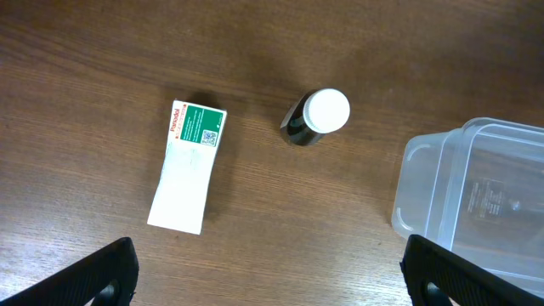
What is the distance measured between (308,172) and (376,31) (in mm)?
176

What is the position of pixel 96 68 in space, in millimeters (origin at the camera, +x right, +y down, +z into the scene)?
(-181, -87, 280)

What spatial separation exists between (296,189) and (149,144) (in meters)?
0.162

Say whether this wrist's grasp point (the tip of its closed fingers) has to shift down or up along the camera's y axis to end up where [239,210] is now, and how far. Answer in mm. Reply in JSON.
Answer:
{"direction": "down", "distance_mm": 27}

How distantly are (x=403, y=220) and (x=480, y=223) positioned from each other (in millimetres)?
98

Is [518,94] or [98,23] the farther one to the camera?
[518,94]

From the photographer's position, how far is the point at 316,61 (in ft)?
0.991

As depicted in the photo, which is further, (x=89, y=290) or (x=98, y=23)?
(x=98, y=23)

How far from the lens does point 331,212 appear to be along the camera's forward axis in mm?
306

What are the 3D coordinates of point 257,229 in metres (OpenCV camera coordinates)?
(-0.017, 0.081, 0.298)

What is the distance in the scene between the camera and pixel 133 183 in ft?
0.934

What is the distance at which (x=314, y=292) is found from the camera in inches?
12.03

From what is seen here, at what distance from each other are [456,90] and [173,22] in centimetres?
32.5

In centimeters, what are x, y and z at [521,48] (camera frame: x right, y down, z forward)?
(29.5, -12.5, 32.5)

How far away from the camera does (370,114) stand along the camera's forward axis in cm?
30.8

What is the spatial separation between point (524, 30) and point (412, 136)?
0.622 feet

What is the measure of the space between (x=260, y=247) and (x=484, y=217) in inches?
10.48

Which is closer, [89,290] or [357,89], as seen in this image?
[89,290]

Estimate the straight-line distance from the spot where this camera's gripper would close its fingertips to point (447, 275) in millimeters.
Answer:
52

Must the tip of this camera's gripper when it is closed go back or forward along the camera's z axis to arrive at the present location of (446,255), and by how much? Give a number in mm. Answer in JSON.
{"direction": "back", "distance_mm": 20}

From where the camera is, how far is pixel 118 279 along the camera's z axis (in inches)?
3.30

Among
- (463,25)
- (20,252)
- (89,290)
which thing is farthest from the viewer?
(463,25)

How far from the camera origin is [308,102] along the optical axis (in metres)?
0.191

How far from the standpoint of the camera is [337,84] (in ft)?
0.999

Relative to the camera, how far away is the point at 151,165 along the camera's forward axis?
0.286 metres

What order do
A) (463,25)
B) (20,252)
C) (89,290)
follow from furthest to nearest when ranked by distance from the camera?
(463,25)
(20,252)
(89,290)

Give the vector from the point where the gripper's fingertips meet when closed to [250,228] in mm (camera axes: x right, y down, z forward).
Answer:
(-24, 46, 202)
